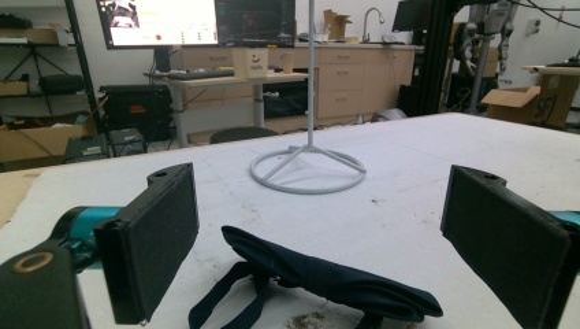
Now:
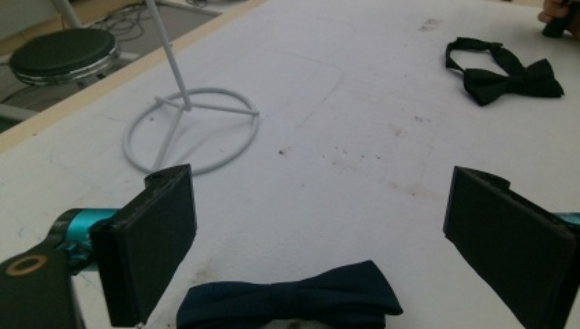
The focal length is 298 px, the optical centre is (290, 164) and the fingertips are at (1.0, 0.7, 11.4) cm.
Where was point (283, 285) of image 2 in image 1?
[319, 260]
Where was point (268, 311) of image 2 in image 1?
[299, 279]
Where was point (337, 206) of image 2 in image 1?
[412, 250]
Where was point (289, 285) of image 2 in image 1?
[327, 263]
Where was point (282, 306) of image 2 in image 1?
[313, 273]
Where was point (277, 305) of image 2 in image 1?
[309, 271]
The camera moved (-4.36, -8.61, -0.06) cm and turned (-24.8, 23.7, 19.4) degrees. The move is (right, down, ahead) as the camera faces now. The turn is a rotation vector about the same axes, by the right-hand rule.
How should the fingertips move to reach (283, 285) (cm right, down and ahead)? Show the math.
Same point in image 1: (319, 260)
Lens distortion: small
With the camera's turn undone = (319, 260) rotated by (24.8, -23.7, -19.4) degrees = (203, 136)
Parallax in y = 136 - 285 = -149 px
Pixels from centre = 136 - 164 = -28 px
Depth = (focal length * move down - pixels from centre * move ahead) / parallax = (298 * (-8.61) - (-28) * (-0.06)) / (-149) = (-2565.78 - 1.68) / (-149) = -2567.46 / (-149) = 17.2 cm
Right of the camera = (x - centre x) * depth / focal length = (283 - 290) * 17.2 / 298 = -0.4 cm
Down from the camera = (y - centre y) * depth / focal length = (285 - 164) * 17.2 / 298 = 7.0 cm
From the fingertips = (right, down, depth) - fingertips = (-0.4, 7.0, 17.2) - (1.0, 0.7, 11.4) = (-1.4, 6.3, 5.8) cm
Would the fingertips close on that exact spot? no
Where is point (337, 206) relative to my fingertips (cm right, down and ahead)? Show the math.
Same point in image 1: (412, 250)
Lens distortion: small
With the camera's turn undone = (412, 250) rotated by (24.8, -23.7, -19.4) degrees = (281, 96)
Parallax in y = 96 - 206 = -110 px
Pixels from centre = 96 - 164 = -68 px
Depth = (focal length * move down - pixels from centre * move ahead) / parallax = (298 * (-8.61) - (-68) * (-0.06)) / (-110) = (-2565.78 - 4.08) / (-110) = -2569.86 / (-110) = 23.4 cm
Right of the camera = (x - centre x) * depth / focal length = (337 - 290) * 23.4 / 298 = 3.7 cm
Down from the camera = (y - centre y) * depth / focal length = (206 - 164) * 23.4 / 298 = 3.3 cm
From the fingertips = (right, down, depth) - fingertips = (3.7, 3.3, 23.4) - (1.0, 0.7, 11.4) = (2.7, 2.6, 12.0) cm
Would the fingertips close on that exact spot? no
